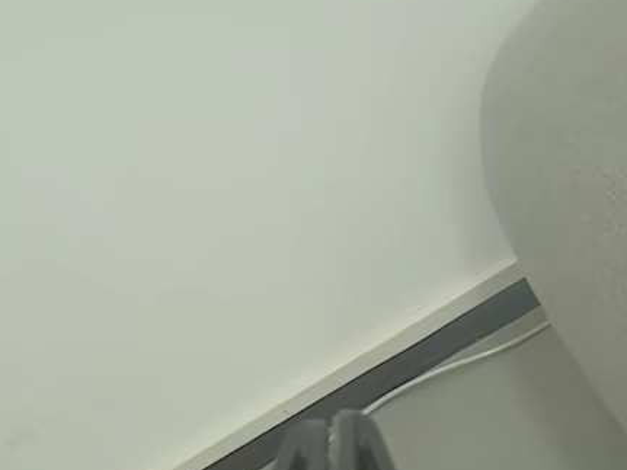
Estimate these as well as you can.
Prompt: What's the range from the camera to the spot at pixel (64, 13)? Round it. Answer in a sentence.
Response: It's roughly 60 cm from the lens.

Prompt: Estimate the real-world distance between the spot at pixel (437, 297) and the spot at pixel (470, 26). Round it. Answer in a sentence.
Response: They're about 28 cm apart.

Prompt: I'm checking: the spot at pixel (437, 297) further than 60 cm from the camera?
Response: Yep

